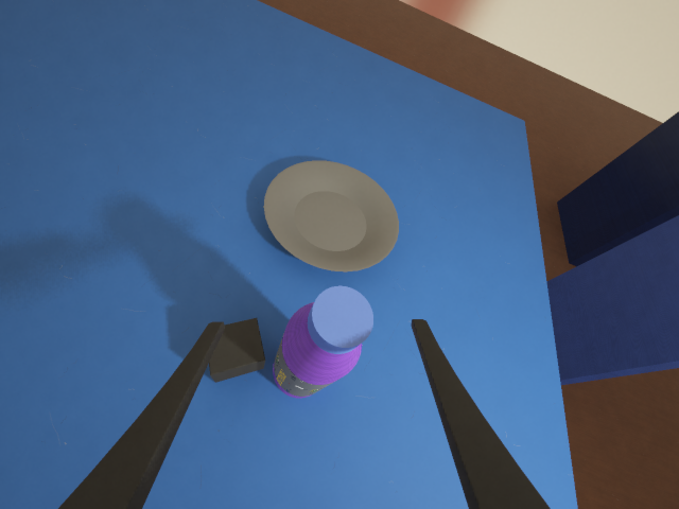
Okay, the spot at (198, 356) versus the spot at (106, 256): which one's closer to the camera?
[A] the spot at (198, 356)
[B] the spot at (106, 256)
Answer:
[A] the spot at (198, 356)
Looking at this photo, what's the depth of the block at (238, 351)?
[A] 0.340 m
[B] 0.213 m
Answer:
[B] 0.213 m
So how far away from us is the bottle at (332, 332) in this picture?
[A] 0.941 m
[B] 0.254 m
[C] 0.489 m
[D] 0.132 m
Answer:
[D] 0.132 m
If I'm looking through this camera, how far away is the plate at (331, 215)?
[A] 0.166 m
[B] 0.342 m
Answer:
[B] 0.342 m
